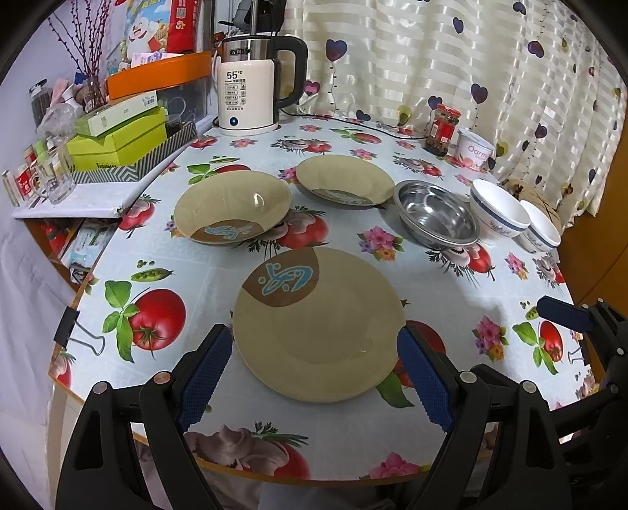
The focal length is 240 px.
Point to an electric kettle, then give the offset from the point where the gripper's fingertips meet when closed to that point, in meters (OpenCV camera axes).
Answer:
(255,86), offset (-0.117, -0.401, 0.261)

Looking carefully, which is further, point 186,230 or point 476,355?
point 186,230

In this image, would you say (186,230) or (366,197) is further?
(366,197)

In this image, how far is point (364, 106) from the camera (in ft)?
1.870

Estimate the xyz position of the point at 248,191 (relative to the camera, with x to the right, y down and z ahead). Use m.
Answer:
(-0.087, -0.098, 0.311)

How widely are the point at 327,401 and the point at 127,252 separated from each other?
0.282 m

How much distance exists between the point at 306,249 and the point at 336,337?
95 millimetres

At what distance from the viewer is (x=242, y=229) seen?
256mm

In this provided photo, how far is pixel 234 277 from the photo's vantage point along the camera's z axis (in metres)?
0.233

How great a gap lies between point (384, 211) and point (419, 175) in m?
0.173

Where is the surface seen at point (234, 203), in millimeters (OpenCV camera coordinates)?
(-103, -79, 299)

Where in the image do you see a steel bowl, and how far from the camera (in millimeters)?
[435,214], 319 millimeters

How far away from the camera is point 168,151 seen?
15.75 inches

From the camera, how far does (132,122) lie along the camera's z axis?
0.303 metres

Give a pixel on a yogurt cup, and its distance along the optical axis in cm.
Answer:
(474, 151), 47.0 cm

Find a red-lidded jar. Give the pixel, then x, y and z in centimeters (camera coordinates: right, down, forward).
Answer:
[444,129], at (32.4, -33.1, 46.3)

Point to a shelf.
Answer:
[85,201]

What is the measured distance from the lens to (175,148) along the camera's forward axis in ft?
1.393

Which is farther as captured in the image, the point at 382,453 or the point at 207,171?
the point at 207,171

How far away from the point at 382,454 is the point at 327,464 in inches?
1.72

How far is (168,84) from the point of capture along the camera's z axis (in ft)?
1.233

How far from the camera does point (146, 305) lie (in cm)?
20.0
